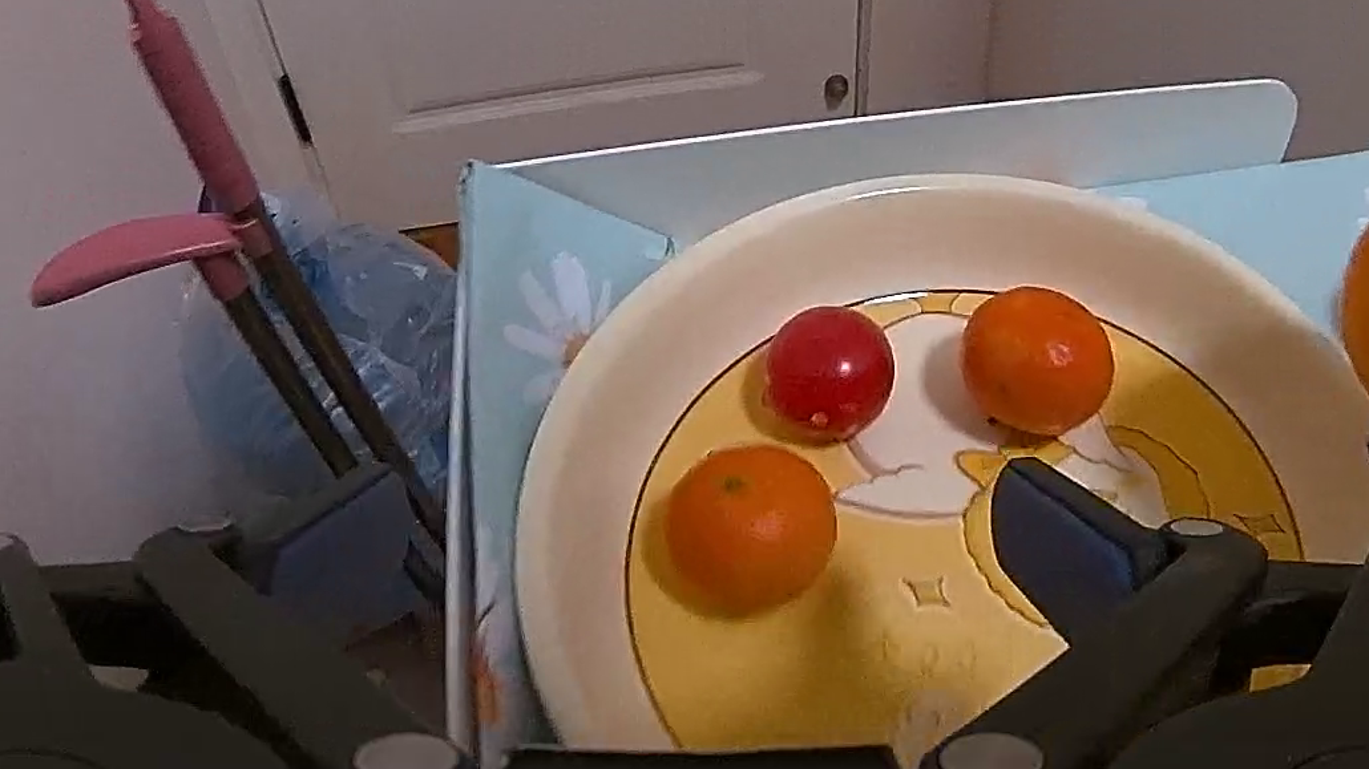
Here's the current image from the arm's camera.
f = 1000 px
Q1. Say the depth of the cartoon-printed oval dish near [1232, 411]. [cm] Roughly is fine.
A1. 23 cm or so.

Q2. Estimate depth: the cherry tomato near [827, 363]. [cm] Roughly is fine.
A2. Estimated at 23 cm.

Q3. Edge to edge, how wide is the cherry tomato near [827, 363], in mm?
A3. Just about 31 mm.

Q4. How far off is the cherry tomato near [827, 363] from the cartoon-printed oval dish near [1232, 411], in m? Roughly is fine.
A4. roughly 0.11 m

